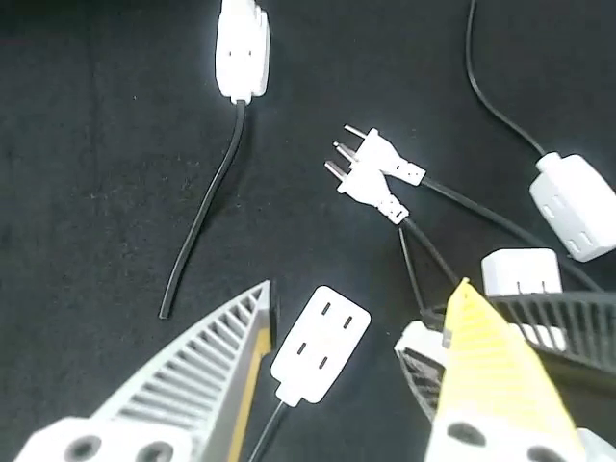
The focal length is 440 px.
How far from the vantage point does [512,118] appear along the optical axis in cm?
25.6

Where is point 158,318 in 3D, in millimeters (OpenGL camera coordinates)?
(-73, -49, -230)

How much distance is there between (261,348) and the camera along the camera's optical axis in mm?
114

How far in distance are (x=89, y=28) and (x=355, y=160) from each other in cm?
19.7

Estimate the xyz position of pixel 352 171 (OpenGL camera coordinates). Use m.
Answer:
(0.030, 0.029, -0.239)

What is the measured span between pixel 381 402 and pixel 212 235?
123 millimetres

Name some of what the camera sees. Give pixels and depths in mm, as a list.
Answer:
- white outlet socket (320, 344): 214 mm
- plugs (577, 203): 216 mm

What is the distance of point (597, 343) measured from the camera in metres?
0.115

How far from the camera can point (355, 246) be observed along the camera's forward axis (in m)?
0.237

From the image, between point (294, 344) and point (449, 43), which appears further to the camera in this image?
point (449, 43)

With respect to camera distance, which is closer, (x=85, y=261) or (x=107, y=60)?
(x=85, y=261)

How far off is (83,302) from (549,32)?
31.7cm

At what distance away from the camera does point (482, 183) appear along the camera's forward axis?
24.5 centimetres

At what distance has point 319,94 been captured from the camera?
26.5cm

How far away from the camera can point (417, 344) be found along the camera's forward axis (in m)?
0.143

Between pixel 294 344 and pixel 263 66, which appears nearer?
pixel 294 344

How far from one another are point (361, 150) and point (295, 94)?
0.057m

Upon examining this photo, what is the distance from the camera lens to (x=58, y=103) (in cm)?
27.1
